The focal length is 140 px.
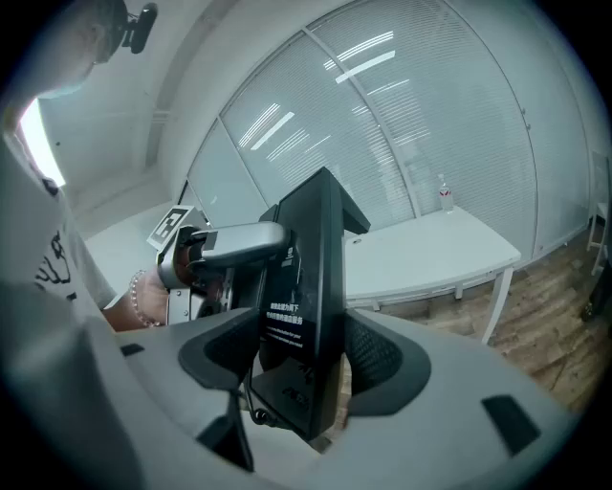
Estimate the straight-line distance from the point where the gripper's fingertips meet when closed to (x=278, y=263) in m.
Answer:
0.042

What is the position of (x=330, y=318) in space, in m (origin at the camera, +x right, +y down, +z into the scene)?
(0.017, 0.054, 0.095)

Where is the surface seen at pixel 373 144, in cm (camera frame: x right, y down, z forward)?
(42.4, -62.2, 76.6)

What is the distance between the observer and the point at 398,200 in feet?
2.828

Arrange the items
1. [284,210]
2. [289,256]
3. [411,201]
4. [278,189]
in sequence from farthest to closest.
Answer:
[278,189] → [411,201] → [284,210] → [289,256]

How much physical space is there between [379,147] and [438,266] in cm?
76.5

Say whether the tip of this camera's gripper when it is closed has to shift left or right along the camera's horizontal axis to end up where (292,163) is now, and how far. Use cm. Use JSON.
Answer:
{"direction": "left", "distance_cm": 10.3}

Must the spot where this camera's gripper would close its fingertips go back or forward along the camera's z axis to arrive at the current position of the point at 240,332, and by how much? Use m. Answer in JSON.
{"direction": "back", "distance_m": 0.024}

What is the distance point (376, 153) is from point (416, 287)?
812 mm

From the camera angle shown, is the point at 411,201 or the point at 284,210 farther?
the point at 411,201

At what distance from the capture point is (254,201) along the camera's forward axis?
132.2cm

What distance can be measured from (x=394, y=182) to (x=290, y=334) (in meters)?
1.042

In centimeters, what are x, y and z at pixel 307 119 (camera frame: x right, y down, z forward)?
(0.7, -85.9, 83.1)

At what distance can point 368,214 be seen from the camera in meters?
0.989

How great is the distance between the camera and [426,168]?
0.694 metres

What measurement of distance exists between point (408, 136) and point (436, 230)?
0.589 metres

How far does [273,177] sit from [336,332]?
49.18 inches

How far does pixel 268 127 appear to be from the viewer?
0.950 meters

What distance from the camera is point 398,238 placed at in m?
0.755

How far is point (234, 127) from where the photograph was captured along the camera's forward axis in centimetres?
103.9

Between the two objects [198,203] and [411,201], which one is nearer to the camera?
[411,201]

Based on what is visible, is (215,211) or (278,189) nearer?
(278,189)

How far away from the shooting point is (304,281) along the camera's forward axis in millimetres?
106

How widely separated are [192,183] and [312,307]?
233.5 centimetres

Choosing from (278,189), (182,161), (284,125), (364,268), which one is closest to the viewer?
(364,268)

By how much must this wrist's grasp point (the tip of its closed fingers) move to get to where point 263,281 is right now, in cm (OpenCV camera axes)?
(-3.3, -1.6, 2.1)

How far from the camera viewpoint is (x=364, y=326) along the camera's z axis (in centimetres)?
7.8
